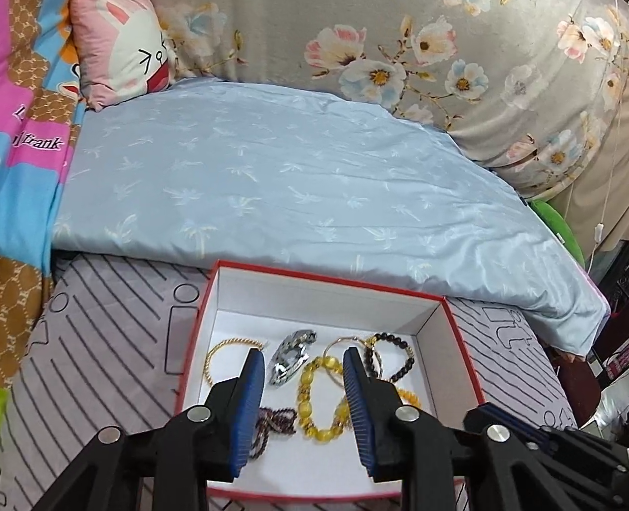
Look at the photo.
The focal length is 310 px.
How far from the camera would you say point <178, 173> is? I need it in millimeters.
~390 millimeters
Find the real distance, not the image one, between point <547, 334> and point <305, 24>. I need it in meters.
~1.024 meters
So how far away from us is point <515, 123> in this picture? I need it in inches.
~35.7 inches
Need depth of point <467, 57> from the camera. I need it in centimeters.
~80.5 centimeters
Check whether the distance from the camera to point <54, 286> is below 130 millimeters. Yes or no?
no
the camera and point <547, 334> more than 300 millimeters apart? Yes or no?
yes
